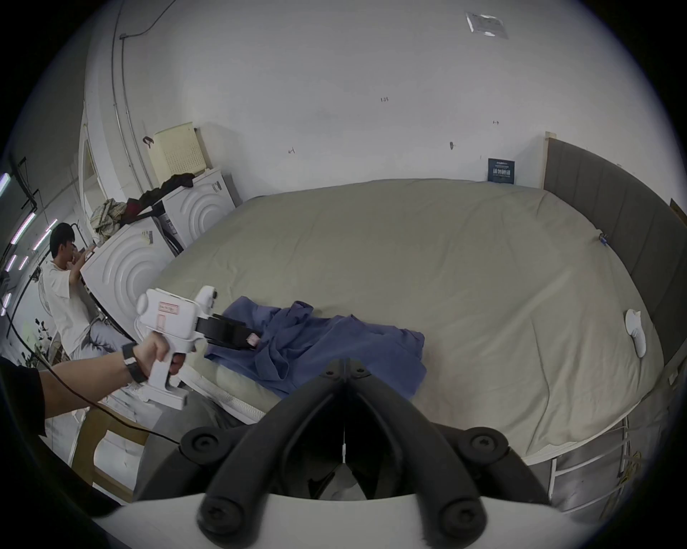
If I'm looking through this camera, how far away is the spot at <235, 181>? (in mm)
1425 mm
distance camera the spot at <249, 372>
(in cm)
30.4 cm
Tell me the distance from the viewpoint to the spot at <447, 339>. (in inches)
12.2 in
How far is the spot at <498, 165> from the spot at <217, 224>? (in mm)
1725 mm
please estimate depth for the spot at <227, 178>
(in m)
1.419 m
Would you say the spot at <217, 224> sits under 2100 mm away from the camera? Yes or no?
Yes
